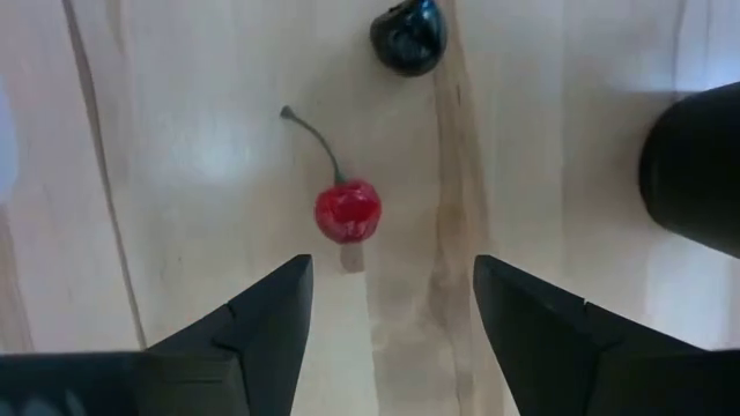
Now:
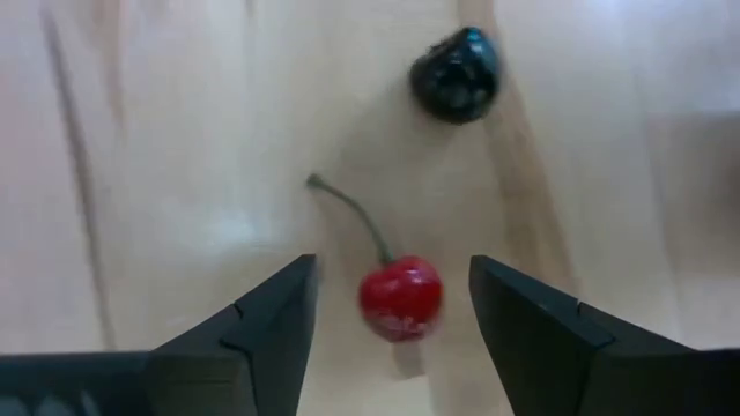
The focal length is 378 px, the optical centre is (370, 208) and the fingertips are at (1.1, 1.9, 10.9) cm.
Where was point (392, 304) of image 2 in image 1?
[340, 214]
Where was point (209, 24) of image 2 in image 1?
out of view
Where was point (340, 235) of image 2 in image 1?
[305, 159]
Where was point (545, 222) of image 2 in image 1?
[470, 163]
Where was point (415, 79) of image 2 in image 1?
[375, 34]
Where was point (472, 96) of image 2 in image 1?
[420, 54]
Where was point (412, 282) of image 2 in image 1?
[357, 199]
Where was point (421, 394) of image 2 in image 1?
[360, 288]
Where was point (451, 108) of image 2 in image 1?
[403, 62]
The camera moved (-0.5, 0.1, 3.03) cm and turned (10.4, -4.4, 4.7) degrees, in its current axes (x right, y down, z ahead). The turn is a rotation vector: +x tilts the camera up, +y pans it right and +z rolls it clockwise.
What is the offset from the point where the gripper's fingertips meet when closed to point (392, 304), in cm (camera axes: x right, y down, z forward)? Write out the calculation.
Same point in image 1: (340, 214)
Lens distortion: small
With the camera's turn undone = (340, 214) rotated by (-10.4, 4.4, -4.7) degrees = (372, 285)
Disparity in x = 372 - 392 = -20 px
Pixels from centre = 372 - 370 = 2 px
Depth = (focal length * move right - pixels from centre * move ahead) / disparity = (378 * (-0.5) - 2 * 3.03) / (-20) = (-189 - 6.06) / (-20) = -195.06 / (-20) = 9.8 cm
Right of the camera = (x - centre x) * depth / focal length = (392 - 370) * 9.8 / 378 = 0.6 cm
Down from the camera = (y - centre y) * depth / focal length = (304 - 208) * 9.8 / 378 = 2.5 cm
Offset = (right, down, depth) - fingertips = (0.6, 2.5, 9.8) - (1.1, 1.9, 10.9) = (-0.5, 0.6, -1.1) cm
Between the fingers? yes
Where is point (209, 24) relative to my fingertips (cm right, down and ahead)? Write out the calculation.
Same point in image 1: out of view, so can't triangulate
Depth ~ 11.5 cm
Right of the camera = (x - centre x) * depth / focal length = (209 - 370) * 11.5 / 378 = -4.9 cm
Down from the camera = (y - centre y) * depth / focal length = (24 - 208) * 11.5 / 378 = -5.6 cm
Offset = (right, down, depth) - fingertips = (-4.9, -5.6, 11.5) - (1.1, 1.9, 10.9) = (-6.0, -7.5, 0.6) cm
Between the fingers? no
